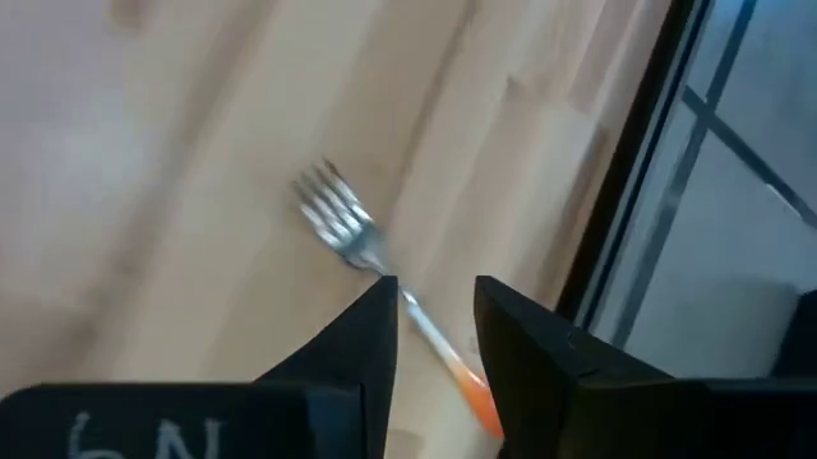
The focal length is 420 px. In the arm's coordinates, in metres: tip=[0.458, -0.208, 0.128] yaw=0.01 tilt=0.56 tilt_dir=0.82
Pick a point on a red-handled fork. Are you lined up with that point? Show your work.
Red-handled fork: pixel (344, 227)
Spot straight below the gripper: (335, 272)
Gap right in the picture ≈ 0.004 m
Gap up in the picture ≈ 0.024 m
Picture right, in the arm's axes = (cos(yaw), sin(yaw)) = (cos(0.01), sin(0.01)) = (1.000, 0.010)
Picture up, in the arm's axes = (-sin(yaw), cos(yaw)) = (-0.010, 1.000)
Move = gap right × picture right + gap up × picture up = 0.004 × (1.000, 0.010) + 0.024 × (-0.010, 1.000) = (0.004, 0.024) m
New position = tip + move = (0.458, -0.208) + (0.004, 0.024) = (0.462, -0.184) m
Distance to move = √(0.004² + 0.024²) = 0.024 m
Lined up (within 0.02 m)? 0.024 ≥ 0.02, so no
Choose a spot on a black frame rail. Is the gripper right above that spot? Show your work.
Black frame rail: pixel (640, 179)
Spot straight below the gripper: (335, 272)
Gap right in the picture ≈ 0.215 m
Gap up in the picture ≈ 0.062 m
Picture right, in the arm's axes = (cos(yaw), sin(yaw)) = (cos(0.01), sin(0.01)) = (1.000, 0.010)
Picture up, in the arm's axes = (-sin(yaw), cos(yaw)) = (-0.010, 1.000)
Move = gap right × picture right + gap up × picture up = 0.215 × (1.000, 0.010) + 0.062 × (-0.010, 1.000) = (0.214, 0.064) m
New position = tip + move = (0.458, -0.208) + (0.214, 0.064) = (0.672, -0.144) m
Distance to move = √(0.214² + 0.064²) = 0.223 m
Lined up (within 0.02 m)? 0.223 ≥ 0.02, so no
